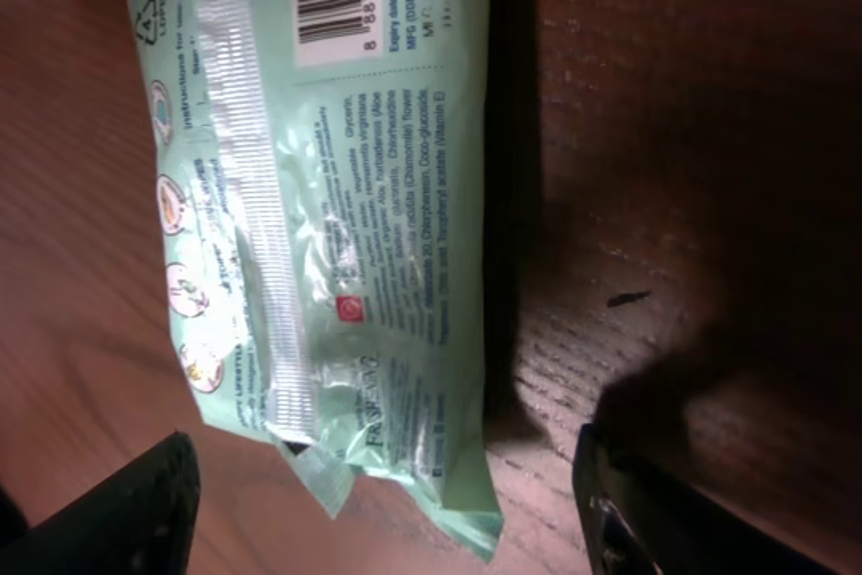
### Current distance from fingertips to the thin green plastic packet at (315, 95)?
7 cm.

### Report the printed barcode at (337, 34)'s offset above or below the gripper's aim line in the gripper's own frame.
7 cm up.

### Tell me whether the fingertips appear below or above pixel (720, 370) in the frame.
Below.

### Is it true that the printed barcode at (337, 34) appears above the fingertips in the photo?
Yes.

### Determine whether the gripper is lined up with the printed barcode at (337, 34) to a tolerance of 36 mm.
No.

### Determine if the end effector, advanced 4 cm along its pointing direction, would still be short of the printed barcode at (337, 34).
No.

